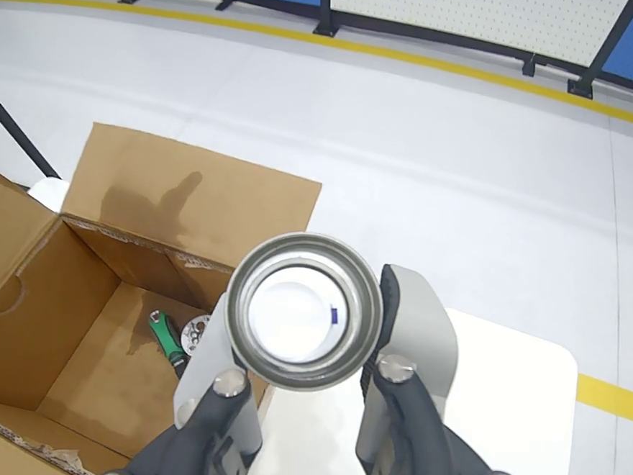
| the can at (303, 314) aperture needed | 4.3 centimetres |
